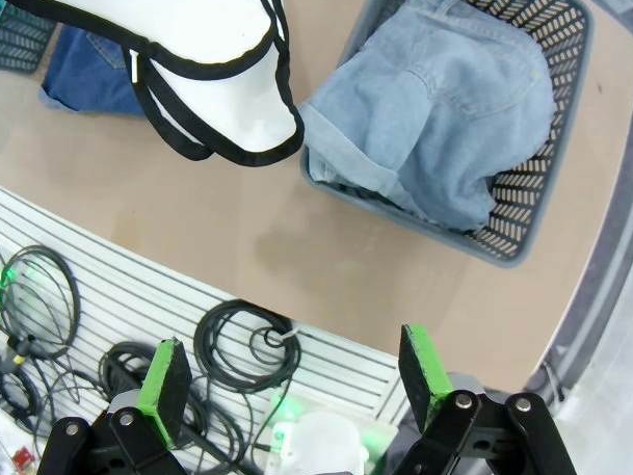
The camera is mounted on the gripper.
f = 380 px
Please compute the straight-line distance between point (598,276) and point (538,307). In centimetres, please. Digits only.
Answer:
125.9
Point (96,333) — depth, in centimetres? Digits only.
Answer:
63.0
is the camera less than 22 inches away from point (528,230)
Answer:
Yes.
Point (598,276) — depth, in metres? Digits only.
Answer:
1.304
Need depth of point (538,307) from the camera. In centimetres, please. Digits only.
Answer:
44.5
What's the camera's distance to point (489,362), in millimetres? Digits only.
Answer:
459
